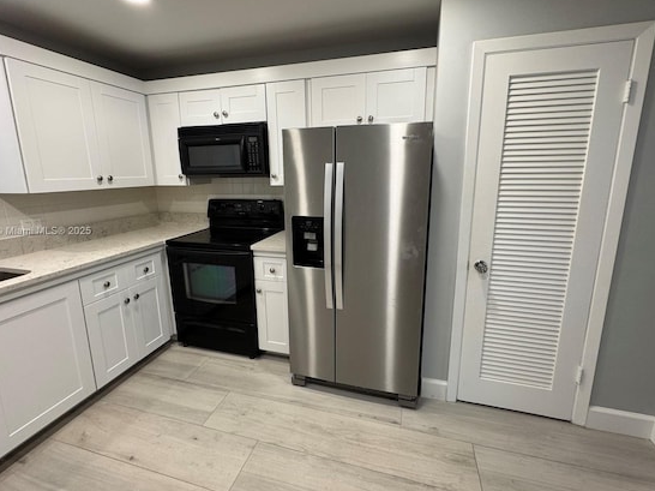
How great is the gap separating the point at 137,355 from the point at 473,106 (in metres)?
2.79

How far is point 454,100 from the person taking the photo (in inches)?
66.9

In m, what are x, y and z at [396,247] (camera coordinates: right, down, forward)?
(0.40, 0.01, 1.80)

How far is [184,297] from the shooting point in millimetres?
2557

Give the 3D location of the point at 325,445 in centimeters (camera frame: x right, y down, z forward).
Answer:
(-1, 110, 177)

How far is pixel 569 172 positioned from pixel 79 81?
10.3ft

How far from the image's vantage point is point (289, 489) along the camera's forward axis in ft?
5.02

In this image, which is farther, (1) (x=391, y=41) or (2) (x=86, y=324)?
(1) (x=391, y=41)

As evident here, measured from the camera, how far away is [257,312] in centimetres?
244

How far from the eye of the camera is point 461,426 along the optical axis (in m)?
1.91

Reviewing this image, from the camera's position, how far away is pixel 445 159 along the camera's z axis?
1.79m

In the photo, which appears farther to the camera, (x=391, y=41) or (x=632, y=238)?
(x=391, y=41)

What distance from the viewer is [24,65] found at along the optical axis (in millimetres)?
1771

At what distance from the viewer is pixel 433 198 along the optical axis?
1.86m

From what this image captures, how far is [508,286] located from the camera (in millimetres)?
1840

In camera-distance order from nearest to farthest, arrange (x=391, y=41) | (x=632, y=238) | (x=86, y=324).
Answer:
(x=632, y=238), (x=86, y=324), (x=391, y=41)

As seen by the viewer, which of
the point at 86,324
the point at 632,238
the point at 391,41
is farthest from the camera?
the point at 391,41

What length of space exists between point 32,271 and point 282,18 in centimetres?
215

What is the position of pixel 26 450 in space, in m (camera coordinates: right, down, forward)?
(-1.65, 1.12, 1.73)

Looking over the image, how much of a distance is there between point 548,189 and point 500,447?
4.67 feet

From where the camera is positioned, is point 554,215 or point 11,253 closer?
point 554,215

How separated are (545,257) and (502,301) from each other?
34cm

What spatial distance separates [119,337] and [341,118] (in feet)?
7.34
